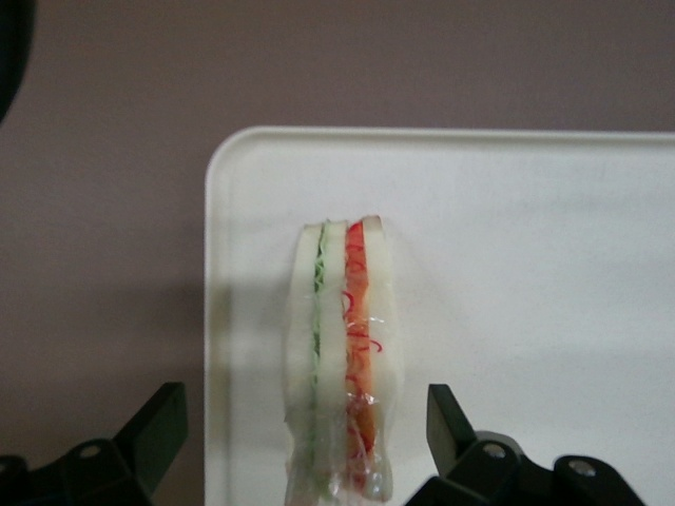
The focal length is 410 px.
The distance from the camera to the point at [55, 275] is 258 mm.
Measured from the camera, the point at [109, 148] is 252 mm away.
The z-distance from the camera to the point at [636, 247] is 237 mm.
The distance between the lens and the point at [562, 407] is 245 mm.
Judging by eye, the point at [211, 203] is 242 mm from the camera.
Between the point at [636, 247] and the point at [211, 203], the distance is 251 mm.
The camera sees the point at [484, 73] at a depth of 237 mm.
